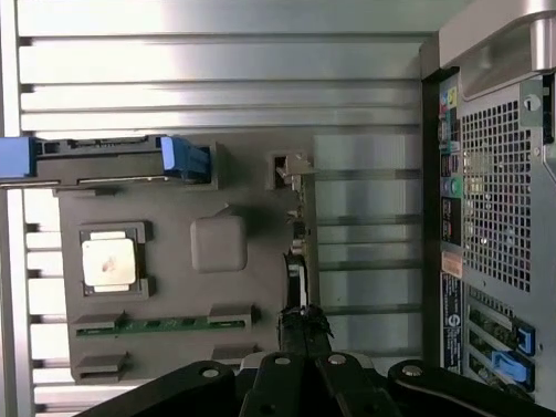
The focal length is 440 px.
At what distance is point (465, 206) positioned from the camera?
320 millimetres

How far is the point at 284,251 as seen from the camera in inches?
14.91

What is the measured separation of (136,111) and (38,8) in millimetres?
123

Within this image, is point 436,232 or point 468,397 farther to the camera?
point 436,232

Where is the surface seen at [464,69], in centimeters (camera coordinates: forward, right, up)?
(31.3, 13.7, 10.2)

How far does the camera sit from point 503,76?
0.857 feet

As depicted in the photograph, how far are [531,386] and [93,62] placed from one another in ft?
1.307

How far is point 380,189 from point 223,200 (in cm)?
13.7

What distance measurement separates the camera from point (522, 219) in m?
0.251

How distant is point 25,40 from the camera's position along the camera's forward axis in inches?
14.67

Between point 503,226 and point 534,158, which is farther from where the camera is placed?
point 503,226

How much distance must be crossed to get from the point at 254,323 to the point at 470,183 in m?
0.210

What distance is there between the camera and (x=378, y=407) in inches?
3.31

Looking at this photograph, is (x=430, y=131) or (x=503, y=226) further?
(x=430, y=131)

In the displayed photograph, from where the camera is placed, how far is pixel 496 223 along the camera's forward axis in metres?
0.281

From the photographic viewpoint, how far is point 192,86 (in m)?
0.374

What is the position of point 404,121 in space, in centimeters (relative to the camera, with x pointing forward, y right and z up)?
(37.8, 11.0, 7.7)

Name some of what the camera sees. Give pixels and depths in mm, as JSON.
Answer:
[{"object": "fixture", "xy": [217, 290], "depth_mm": 379}, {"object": "gpu", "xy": [300, 252], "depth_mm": 307}]
